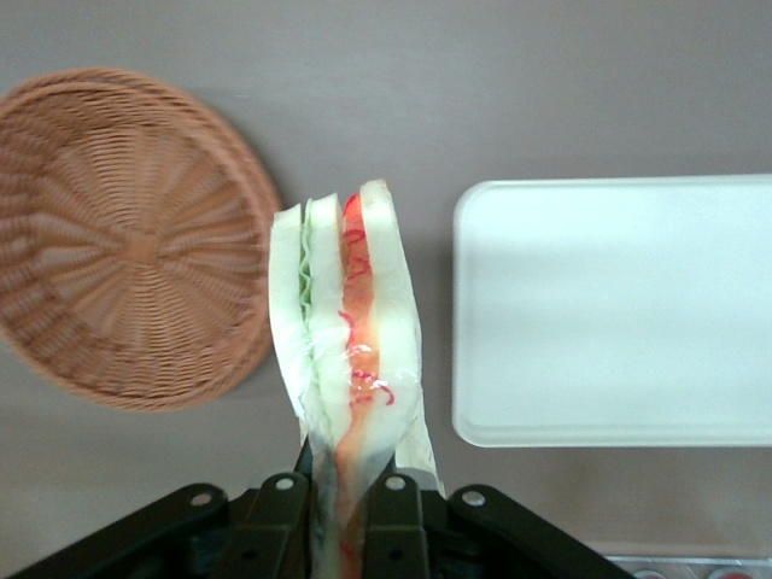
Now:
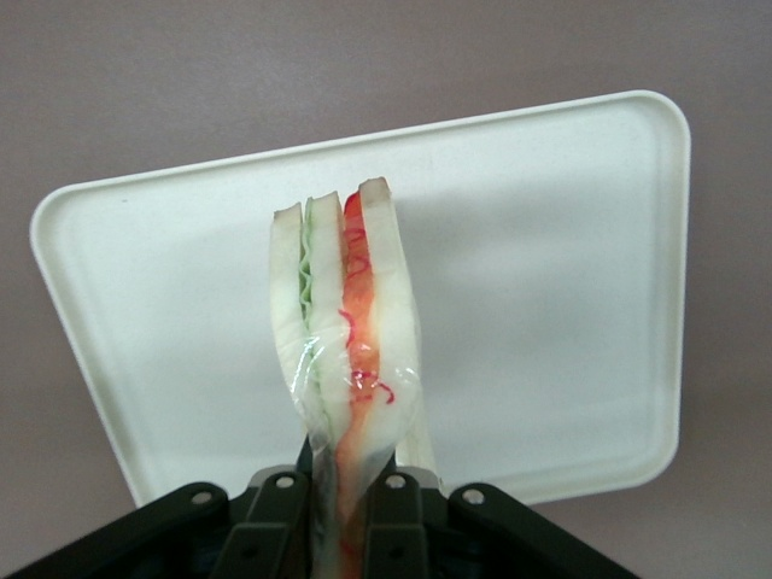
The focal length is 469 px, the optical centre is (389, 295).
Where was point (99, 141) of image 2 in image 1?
[513, 154]
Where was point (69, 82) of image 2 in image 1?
[508, 117]
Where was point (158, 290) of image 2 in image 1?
[517, 254]
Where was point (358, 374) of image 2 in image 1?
moved
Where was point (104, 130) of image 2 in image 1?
[518, 148]
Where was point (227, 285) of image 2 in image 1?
[562, 258]
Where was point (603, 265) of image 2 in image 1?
out of view
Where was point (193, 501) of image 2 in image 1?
on the gripper
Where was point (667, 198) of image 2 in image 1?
out of view
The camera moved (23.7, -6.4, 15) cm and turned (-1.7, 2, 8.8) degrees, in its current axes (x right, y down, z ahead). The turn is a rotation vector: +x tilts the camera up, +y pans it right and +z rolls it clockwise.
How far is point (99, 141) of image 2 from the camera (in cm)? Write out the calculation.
Same point in image 1: (513, 154)
Lens distortion: small
Without the rotation = (513, 154) rotated by (1.7, -2, -8.8) degrees = (473, 124)
Disparity in x = 473 - 99 = 374 px
Pixels from centre = 473 - 389 = 84 px
Depth = (focal length · move right - pixels from centre · move ahead) / disparity = (469 · 23.7 - 84 · 15) / 374 = (11115.3 - 1260) / 374 = 9855.3 / 374 = 26.4 cm
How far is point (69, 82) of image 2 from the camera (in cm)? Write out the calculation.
Same point in image 1: (508, 117)
Lens distortion: small
Without the rotation = (508, 117) rotated by (1.7, -2, -8.8) degrees = (462, 87)
Disparity in x = 462 - 69 = 393 px
Pixels from centre = 462 - 389 = 73 px
Depth = (focal length · move right - pixels from centre · move ahead) / disparity = (469 · 23.7 - 73 · 15) / 393 = (11115.3 - 1095) / 393 = 10020.3 / 393 = 25.5 cm
